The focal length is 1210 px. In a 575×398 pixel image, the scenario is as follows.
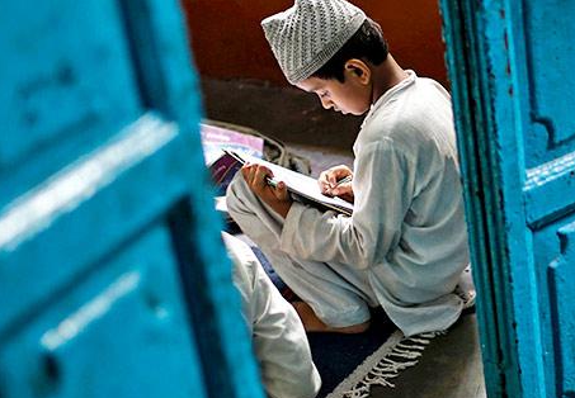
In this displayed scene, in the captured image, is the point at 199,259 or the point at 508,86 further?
the point at 508,86

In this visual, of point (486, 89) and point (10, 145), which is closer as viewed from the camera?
point (10, 145)

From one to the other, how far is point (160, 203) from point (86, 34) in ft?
0.82

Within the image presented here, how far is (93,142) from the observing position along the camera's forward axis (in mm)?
1545

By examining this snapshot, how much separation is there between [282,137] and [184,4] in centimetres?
118

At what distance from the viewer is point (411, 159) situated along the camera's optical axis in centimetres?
359

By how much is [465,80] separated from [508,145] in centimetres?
17

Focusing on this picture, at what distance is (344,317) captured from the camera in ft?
13.0

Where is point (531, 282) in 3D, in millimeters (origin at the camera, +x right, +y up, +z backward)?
(565, -193, -2786)

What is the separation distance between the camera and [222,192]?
4871 millimetres

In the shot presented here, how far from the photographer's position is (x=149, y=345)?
1663 millimetres

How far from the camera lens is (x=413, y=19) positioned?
539cm

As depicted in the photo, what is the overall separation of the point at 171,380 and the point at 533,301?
1.31 meters

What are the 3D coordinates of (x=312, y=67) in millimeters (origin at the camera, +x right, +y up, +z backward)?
(79, 407, -3758)

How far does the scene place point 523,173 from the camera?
2.66 metres

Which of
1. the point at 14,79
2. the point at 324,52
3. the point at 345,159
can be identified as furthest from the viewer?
the point at 345,159

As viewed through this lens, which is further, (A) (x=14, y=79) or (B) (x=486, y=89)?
(B) (x=486, y=89)

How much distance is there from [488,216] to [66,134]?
1406mm

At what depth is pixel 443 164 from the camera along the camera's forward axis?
11.9 feet

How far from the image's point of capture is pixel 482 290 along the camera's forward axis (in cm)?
284

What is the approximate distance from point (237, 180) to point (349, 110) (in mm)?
443

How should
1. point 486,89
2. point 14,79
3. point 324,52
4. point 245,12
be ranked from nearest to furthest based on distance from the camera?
1. point 14,79
2. point 486,89
3. point 324,52
4. point 245,12

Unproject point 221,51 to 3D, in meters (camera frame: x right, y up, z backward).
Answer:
(-0.34, 0.77, -6.32)
